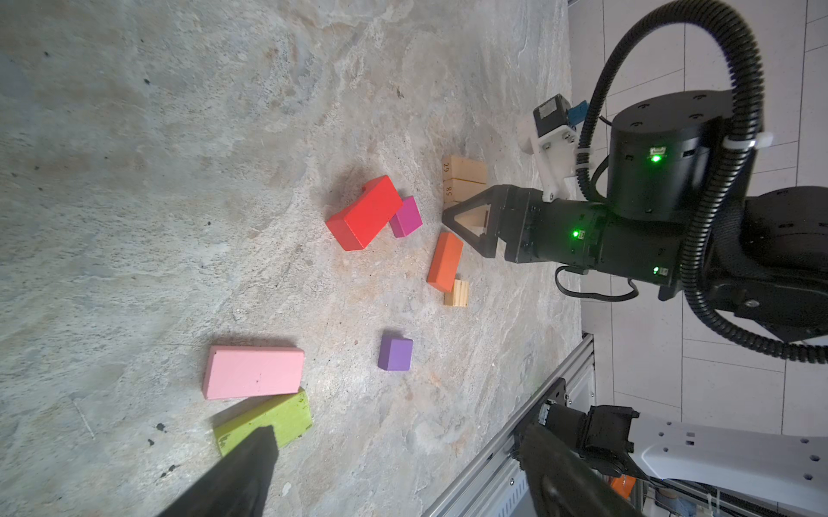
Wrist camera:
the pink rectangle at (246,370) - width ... 0.03 metres
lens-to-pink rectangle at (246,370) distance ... 0.19 metres
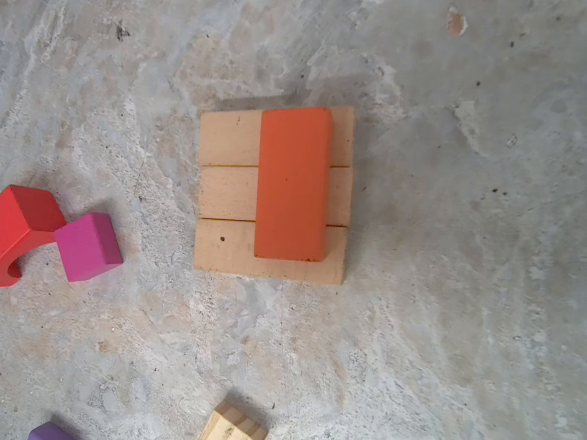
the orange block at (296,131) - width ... 0.03 metres
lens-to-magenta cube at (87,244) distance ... 0.21 metres
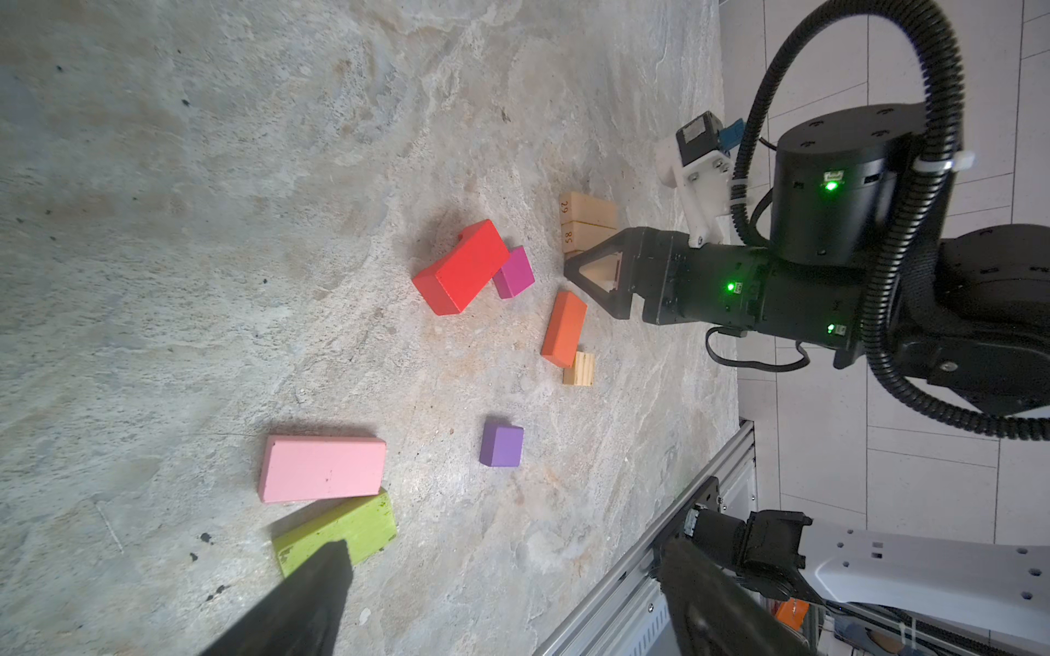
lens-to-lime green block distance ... 0.21 metres
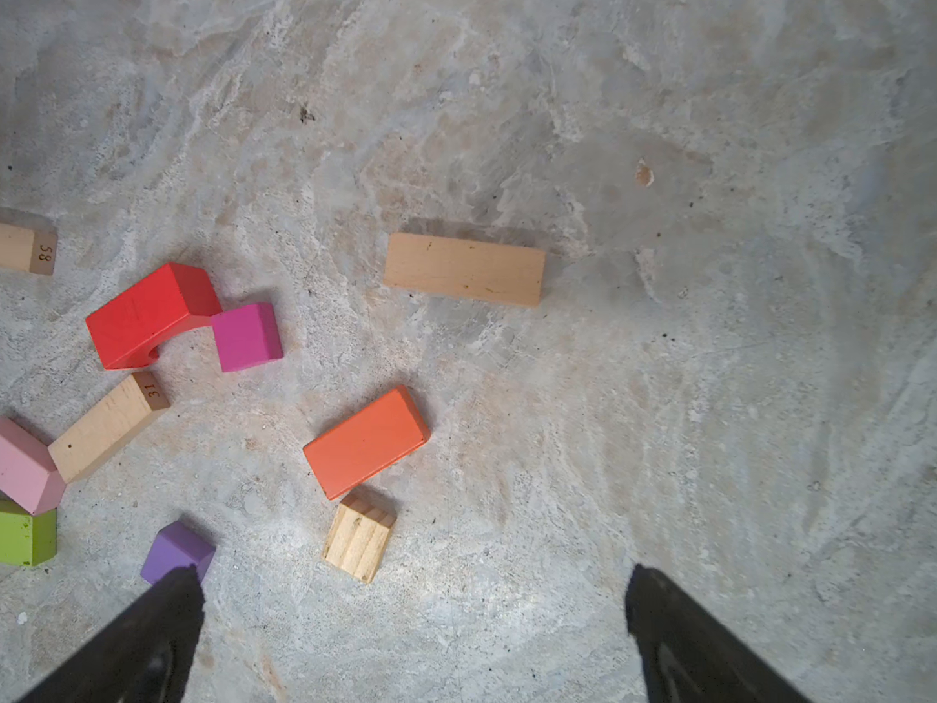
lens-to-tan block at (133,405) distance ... 0.25 metres
